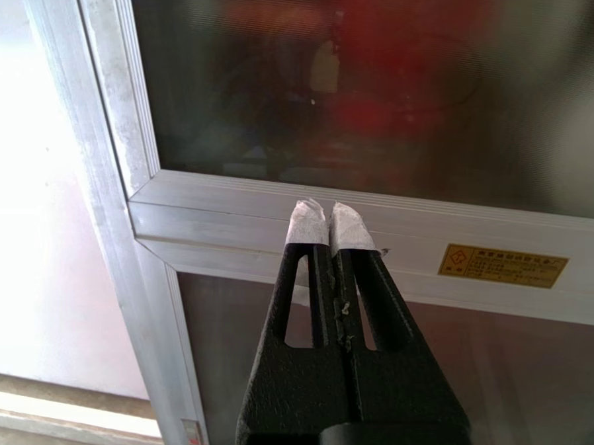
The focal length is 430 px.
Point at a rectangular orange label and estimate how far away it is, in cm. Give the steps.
Location: (503, 266)
Edge pixels: (443, 258), (560, 273)
Span in the image = √((560 − 443)² + (273 − 258)²) = 118 px
Actual span ≈ 9.4 cm
Depth = focal length × actual span / span in the image = 430 × 9.4 / 118 = 34.3 cm
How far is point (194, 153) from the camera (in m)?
0.320
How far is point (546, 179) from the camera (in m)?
0.305
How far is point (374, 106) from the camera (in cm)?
28.7
